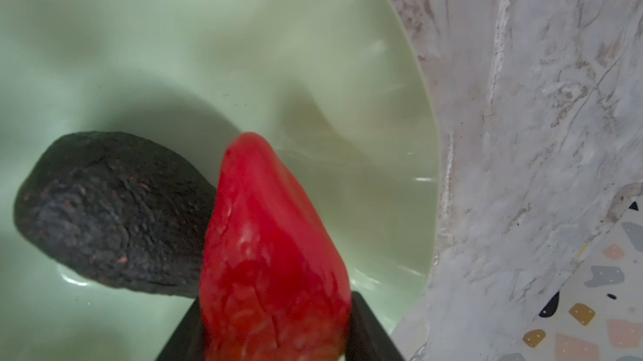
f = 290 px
1. If the gripper were directly over the bumpy black avocado at pixel (111,211) but should be over the shiny red plastic strawberry at pixel (270,270), which way should it shift to correct the error, left or right?
right
2. If a bug swapped left and right in a detector, which object would it wrongly call the left one, the bumpy black avocado at pixel (111,211) or the shiny red plastic strawberry at pixel (270,270)?
the shiny red plastic strawberry
